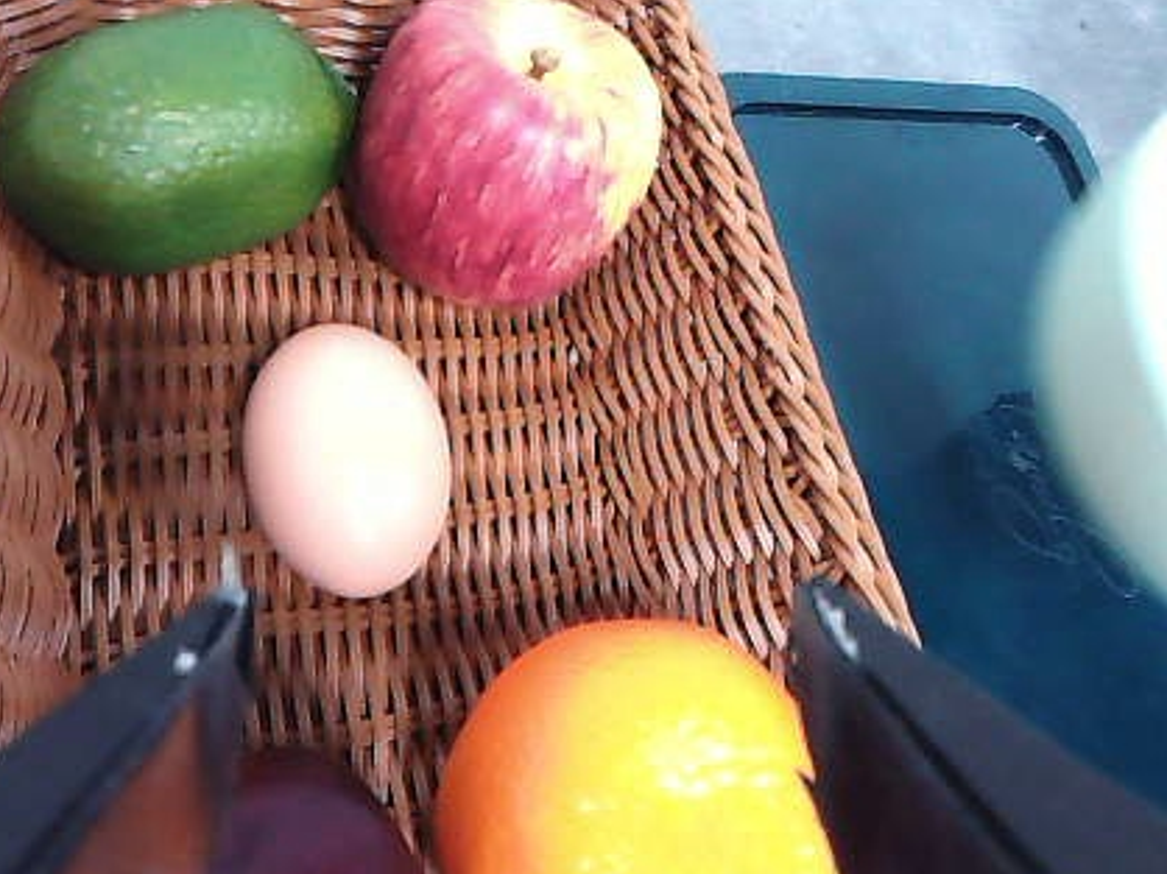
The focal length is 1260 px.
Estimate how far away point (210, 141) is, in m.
0.268
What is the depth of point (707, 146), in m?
0.318
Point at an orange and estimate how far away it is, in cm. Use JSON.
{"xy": [632, 836], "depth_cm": 22.2}
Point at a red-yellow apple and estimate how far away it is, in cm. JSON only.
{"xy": [509, 135], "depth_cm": 27.5}
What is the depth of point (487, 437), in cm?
31.8
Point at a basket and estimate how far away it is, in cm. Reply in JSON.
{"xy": [646, 437], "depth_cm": 31.6}
